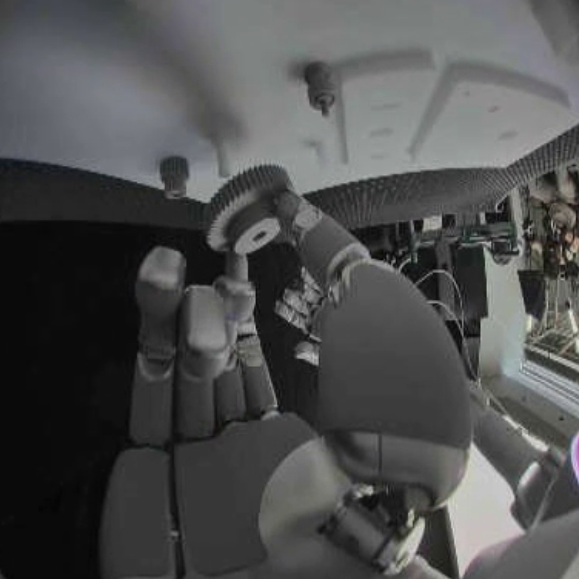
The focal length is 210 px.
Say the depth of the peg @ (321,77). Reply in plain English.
7.6 cm.
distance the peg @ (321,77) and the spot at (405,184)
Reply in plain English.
My estimate is 23.6 cm.
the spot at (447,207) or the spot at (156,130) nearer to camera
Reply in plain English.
The spot at (156,130) is nearer the lens.
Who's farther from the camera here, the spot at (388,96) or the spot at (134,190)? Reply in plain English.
The spot at (134,190) is further away.
